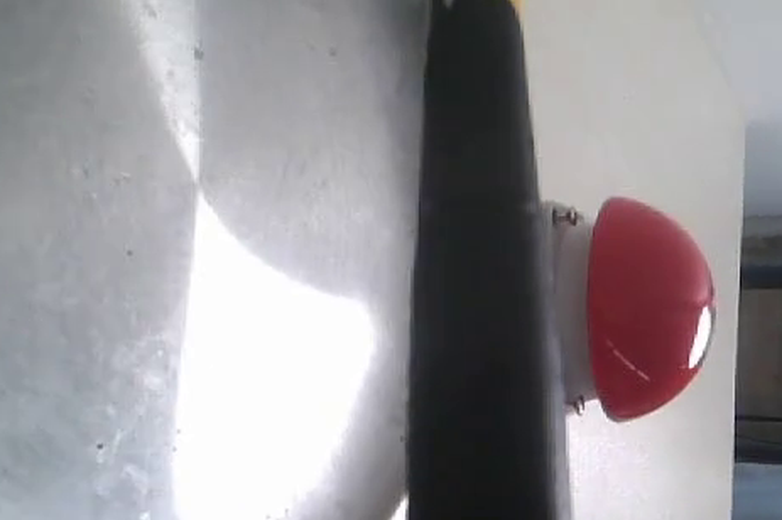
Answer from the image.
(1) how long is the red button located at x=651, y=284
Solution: around 7.8 centimetres
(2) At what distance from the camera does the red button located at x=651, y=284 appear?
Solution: around 30.1 centimetres
